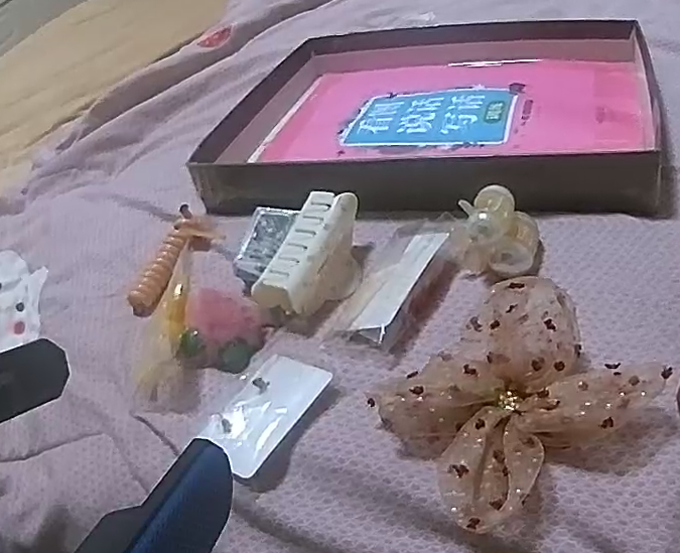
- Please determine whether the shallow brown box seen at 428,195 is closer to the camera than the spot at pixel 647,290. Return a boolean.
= false
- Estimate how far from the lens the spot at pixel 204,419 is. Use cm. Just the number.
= 28.7
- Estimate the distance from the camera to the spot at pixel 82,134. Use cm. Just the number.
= 58.6
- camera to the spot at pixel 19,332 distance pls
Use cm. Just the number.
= 40.6
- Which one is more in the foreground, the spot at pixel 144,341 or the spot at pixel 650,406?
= spot at pixel 650,406
